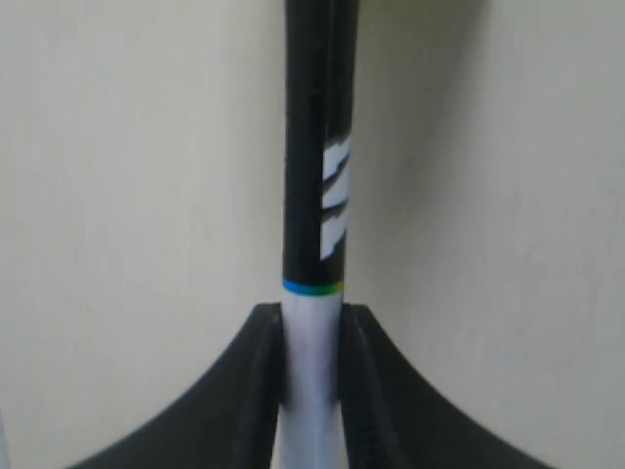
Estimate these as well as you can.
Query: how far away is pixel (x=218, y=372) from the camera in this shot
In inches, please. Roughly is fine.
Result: 3 inches
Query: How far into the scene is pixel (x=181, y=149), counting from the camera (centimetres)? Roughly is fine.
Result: 17 centimetres
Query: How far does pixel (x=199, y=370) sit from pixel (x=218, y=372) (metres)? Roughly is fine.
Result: 0.11 metres
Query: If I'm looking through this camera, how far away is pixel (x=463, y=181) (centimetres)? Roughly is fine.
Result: 13 centimetres
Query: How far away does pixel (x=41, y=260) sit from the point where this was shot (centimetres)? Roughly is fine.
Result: 22 centimetres
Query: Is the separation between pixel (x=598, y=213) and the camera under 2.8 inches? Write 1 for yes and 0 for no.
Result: 0
